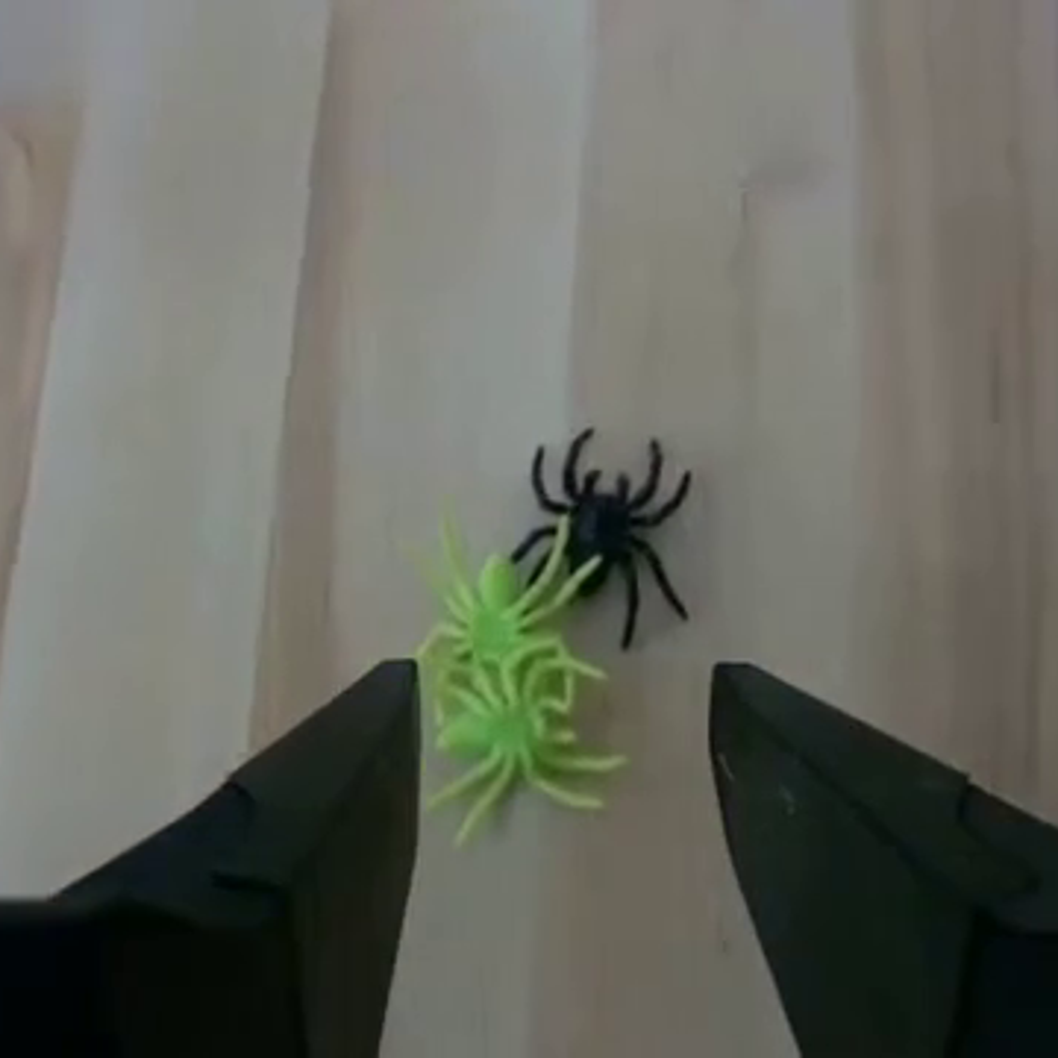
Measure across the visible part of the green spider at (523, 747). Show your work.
Physical span ≈ 2.2 cm
Edge pixels: (465, 817), (560, 705)
Span in pixels = √((560 - 465)² + (817 - 705)²) = 147 px
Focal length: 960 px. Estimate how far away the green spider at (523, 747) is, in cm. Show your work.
Depth = focal length · physical span / span in pixels = 960 · 2.2 / 147 = 14.4 cm
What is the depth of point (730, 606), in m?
0.141
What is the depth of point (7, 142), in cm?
17.0
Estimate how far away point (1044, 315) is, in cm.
14.3
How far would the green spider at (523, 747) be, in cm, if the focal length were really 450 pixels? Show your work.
Depth = focal length · physical span / span in pixels = 450 · 2.2 / 147 = 6.7 cm
